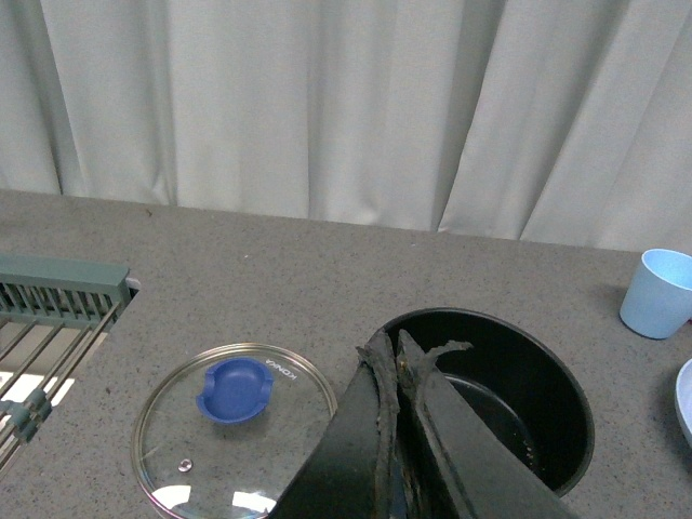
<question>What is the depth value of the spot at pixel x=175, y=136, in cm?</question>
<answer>Depth: 60.7 centimeters.</answer>
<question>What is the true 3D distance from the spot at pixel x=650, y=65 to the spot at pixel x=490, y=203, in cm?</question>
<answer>Approximately 23.8 centimeters.</answer>
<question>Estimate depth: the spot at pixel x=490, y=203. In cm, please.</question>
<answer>About 62.2 centimeters.</answer>
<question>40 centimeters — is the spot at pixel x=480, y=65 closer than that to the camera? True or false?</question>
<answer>False.</answer>
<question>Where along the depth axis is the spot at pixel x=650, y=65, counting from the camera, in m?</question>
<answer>The depth is 0.490 meters.</answer>
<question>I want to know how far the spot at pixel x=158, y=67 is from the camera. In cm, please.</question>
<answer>It's about 56.0 centimeters away.</answer>
